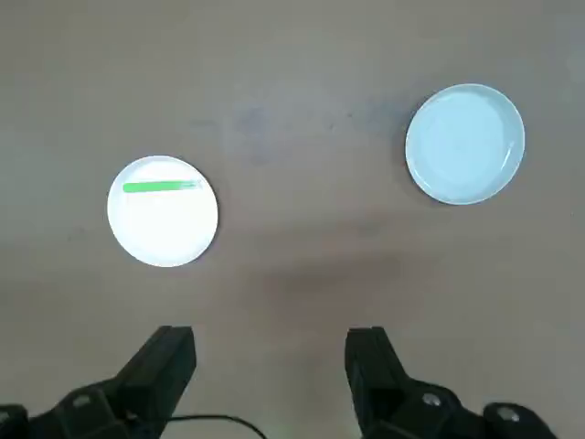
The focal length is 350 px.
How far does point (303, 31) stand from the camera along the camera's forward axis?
1.781ft

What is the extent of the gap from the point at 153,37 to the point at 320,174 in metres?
0.340

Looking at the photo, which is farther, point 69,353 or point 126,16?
point 69,353

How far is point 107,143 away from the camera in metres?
0.580

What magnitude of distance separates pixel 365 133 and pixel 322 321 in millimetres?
327

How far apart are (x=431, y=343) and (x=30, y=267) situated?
719mm

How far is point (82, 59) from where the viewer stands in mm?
559

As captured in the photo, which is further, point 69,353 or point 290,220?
point 69,353

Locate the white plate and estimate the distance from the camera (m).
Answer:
[162, 228], 0.594 m

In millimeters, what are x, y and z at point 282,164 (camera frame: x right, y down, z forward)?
(-20, -96, 577)

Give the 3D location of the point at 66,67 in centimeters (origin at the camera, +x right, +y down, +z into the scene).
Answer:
(-36.7, -25.0, 56.2)

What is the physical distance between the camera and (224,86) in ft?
1.836

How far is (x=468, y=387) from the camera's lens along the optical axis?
2.064 ft

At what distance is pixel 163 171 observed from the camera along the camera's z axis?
0.578m

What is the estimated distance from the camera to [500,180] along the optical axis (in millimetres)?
558

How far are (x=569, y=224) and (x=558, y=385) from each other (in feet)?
0.952

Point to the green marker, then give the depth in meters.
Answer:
(160, 187), 0.583 meters

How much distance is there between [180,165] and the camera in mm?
571

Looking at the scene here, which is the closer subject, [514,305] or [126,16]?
[126,16]
